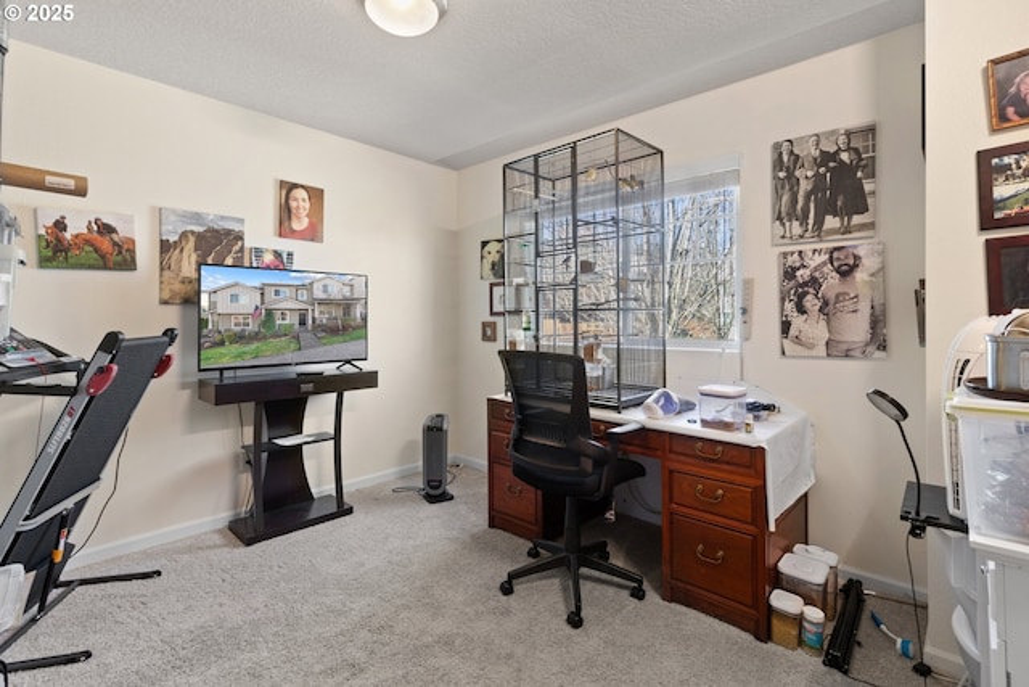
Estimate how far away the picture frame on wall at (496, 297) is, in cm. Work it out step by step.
Edge pixels: (496, 281), (496, 316)
Physical span: about 29.8 cm
Apparent span = 316 - 281 = 35 px
Focal length: about 480 px
Distance = focal length * physical span / apparent span = 480 * 29.8 / 35 = 408.7 cm
